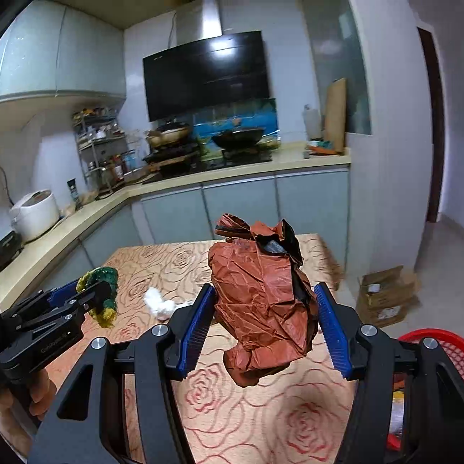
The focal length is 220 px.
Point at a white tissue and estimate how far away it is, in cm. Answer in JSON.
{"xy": [160, 308], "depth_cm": 34.0}
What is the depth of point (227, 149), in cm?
121.1
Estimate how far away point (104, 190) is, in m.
1.060
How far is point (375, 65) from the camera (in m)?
0.558
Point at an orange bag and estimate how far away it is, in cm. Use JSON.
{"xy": [267, 306], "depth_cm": 9.5}
